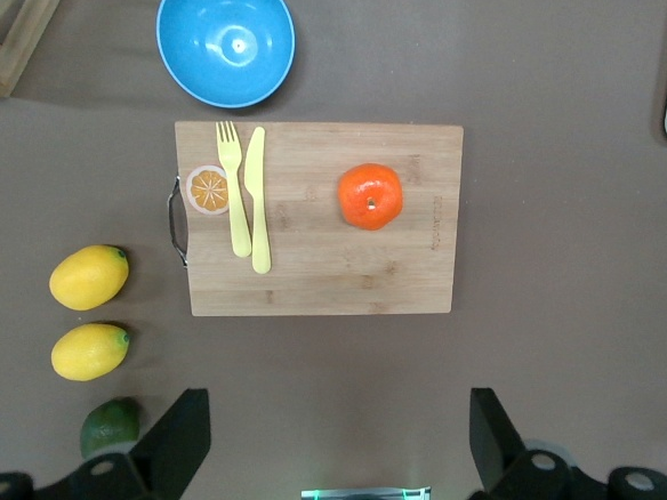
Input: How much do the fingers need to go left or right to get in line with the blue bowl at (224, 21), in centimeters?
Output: 14.3 cm to the left
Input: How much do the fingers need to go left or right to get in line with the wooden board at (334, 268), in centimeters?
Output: 3.4 cm to the left
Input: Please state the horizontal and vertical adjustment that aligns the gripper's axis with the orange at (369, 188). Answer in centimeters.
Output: 1.0 cm to the right and 8.0 cm up
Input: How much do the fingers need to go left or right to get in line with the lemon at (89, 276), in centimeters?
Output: 30.1 cm to the left
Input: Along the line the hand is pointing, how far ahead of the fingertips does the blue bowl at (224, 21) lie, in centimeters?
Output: 32.3 cm
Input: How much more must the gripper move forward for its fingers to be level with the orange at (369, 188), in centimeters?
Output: 31.3 cm
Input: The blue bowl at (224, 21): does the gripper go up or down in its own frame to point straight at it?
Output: up
